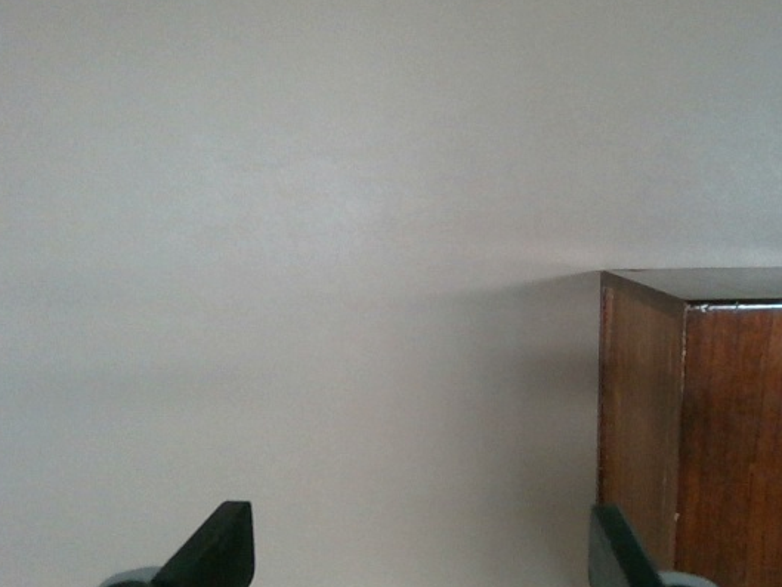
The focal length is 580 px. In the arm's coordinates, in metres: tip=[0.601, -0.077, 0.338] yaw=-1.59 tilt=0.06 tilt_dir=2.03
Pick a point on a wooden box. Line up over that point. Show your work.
Wooden box: pixel (778, 445)
Where the gripper would land: (467, 343)
Gap right in the picture ~ 0.166 m
Gap up in the picture ~ -0.021 m
Picture right, in the arm's axes = (cos(yaw), sin(yaw)) = (cos(-1.59), sin(-1.59)) = (-0.019, -1.000)
Picture up, in the arm's axes = (-sin(yaw), cos(yaw)) = (1.000, -0.019)
Move = gap right * picture right + gap up * picture up = 0.166 * (-0.019, -1.000) + (-0.021) * (1.000, -0.019) = (-0.024, -0.166) m
Target = tip + move = (0.601, -0.077) + (-0.024, -0.166) = (0.577, -0.243) m
Length of the move = sqrt((-0.024)**2 + (-0.166)**2) = 0.168 m
Lined up to begin with (within 0.02 m)? 0.168 >= 0.02, so no
